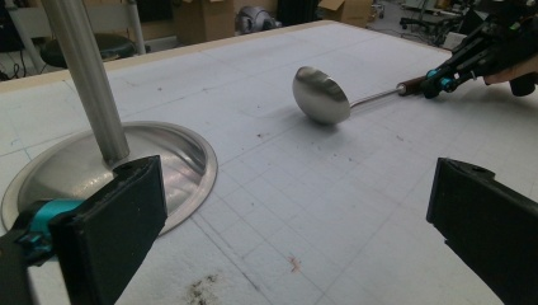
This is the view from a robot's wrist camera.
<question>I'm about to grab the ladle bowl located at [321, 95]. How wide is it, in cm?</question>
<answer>Just about 6.7 centimeters.</answer>
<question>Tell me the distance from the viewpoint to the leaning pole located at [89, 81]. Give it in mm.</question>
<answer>It's roughly 172 millimeters from the lens.</answer>
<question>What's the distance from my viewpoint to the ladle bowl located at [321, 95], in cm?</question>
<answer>It's 26.6 centimeters away.</answer>
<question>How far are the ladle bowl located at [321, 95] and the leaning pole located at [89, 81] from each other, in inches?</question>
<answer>7.4 inches</answer>
